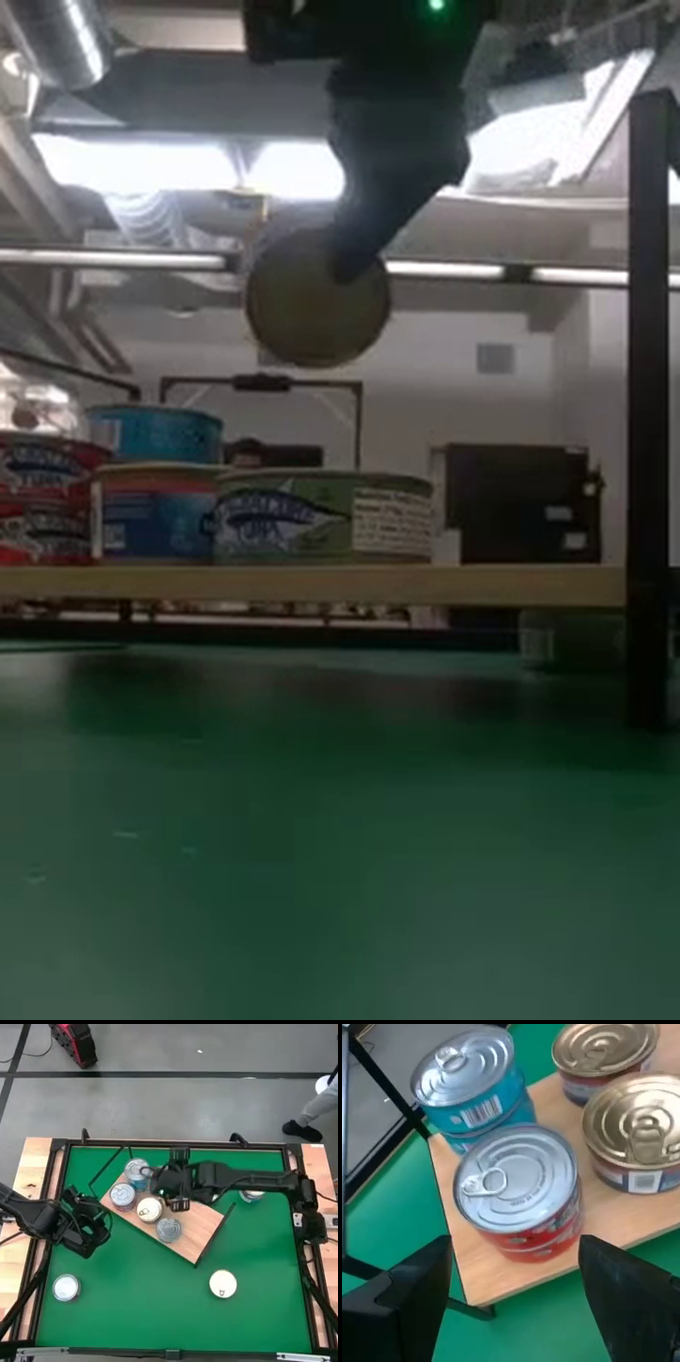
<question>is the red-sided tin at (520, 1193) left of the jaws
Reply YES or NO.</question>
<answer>NO</answer>
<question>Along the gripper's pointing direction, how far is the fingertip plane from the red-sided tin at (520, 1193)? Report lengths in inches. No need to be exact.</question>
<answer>4</answer>
